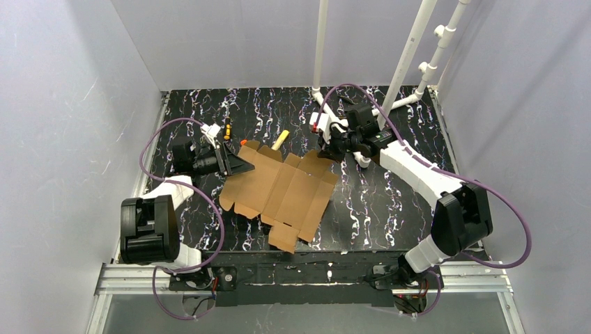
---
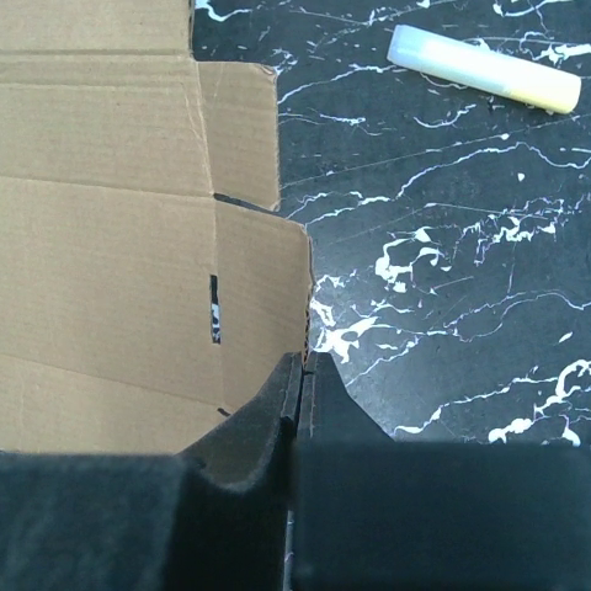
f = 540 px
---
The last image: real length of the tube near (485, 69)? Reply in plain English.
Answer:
I'd guess 4.6 inches.
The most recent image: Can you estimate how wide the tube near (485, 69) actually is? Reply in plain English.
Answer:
My estimate is 0.9 inches.
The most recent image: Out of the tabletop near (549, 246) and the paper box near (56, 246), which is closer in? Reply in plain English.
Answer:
The paper box is nearer the lens.
